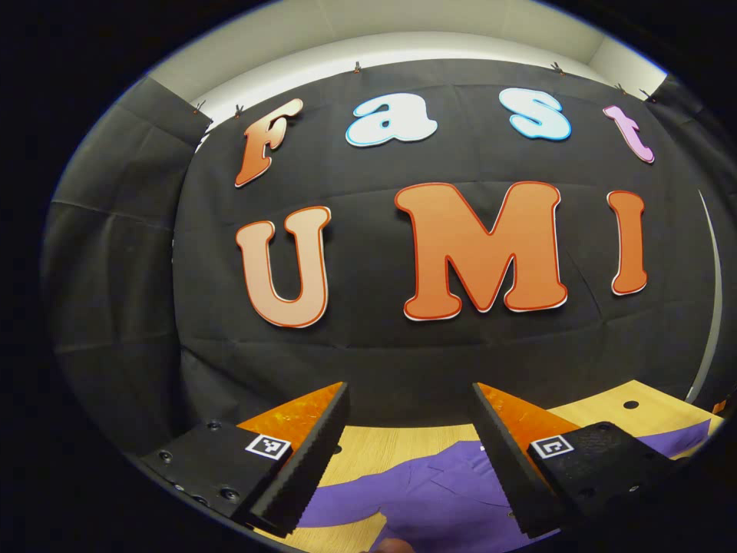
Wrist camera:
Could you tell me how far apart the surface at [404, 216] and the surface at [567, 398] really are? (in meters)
0.769 m.
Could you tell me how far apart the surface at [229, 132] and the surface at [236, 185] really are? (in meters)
0.337 m.
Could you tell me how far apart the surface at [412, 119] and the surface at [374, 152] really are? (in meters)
0.148 m.
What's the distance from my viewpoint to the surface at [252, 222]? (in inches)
24.8 in.
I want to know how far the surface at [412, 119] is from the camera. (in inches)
19.5 in.
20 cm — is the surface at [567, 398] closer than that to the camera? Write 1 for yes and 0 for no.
0
